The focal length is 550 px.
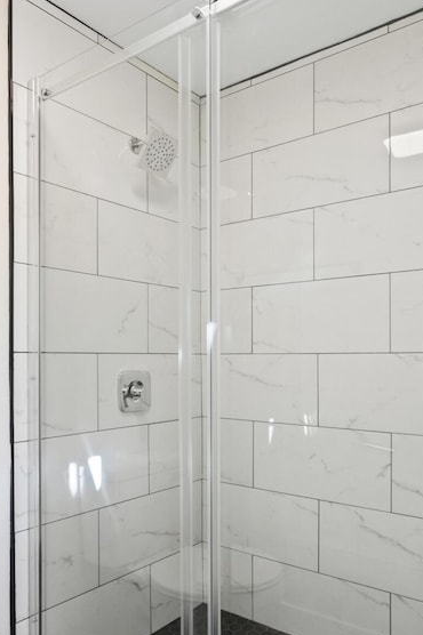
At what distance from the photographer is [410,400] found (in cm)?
149

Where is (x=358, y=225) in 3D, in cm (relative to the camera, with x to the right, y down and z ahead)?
(42, -26, 159)

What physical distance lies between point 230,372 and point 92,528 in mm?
765

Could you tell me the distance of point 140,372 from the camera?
5.55 ft

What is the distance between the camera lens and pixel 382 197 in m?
1.57

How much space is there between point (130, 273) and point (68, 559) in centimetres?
98

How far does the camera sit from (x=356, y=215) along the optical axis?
62.8 inches

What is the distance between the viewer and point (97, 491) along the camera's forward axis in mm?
1779

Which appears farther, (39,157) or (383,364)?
(39,157)

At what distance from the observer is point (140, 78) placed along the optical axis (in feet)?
5.71

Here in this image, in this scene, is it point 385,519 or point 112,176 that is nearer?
point 385,519

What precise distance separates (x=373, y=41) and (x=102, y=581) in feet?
6.09

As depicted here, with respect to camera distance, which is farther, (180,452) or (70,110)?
(70,110)

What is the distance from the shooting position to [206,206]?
155cm

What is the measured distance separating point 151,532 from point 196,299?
2.36 feet

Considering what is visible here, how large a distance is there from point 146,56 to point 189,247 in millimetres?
630

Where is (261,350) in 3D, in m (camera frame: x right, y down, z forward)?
(0.14, 0.10, 1.57)

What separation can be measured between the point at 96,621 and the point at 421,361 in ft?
4.31

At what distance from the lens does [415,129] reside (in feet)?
5.09

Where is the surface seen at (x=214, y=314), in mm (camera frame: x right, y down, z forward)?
(9, -4, 1506)

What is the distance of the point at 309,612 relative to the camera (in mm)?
1533
